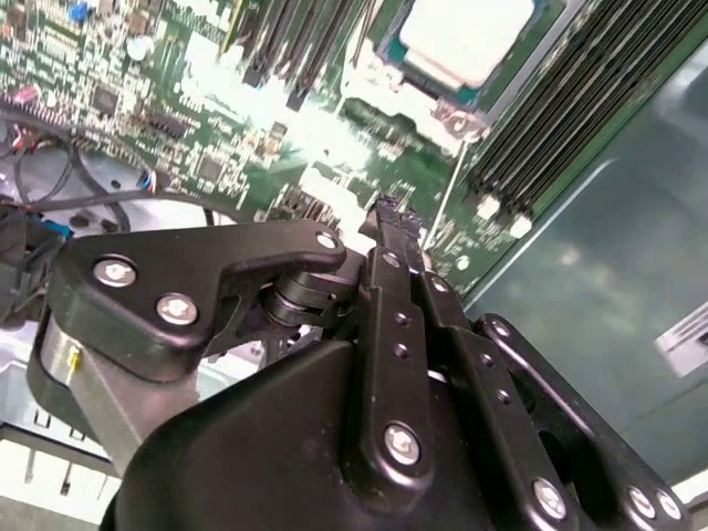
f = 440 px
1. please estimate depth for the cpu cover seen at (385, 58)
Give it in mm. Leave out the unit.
190
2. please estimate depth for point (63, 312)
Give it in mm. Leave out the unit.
67
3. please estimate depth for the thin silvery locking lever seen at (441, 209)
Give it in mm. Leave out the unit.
235
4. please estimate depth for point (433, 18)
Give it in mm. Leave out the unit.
177
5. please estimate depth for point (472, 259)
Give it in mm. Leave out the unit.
251
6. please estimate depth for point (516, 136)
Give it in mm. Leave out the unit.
209
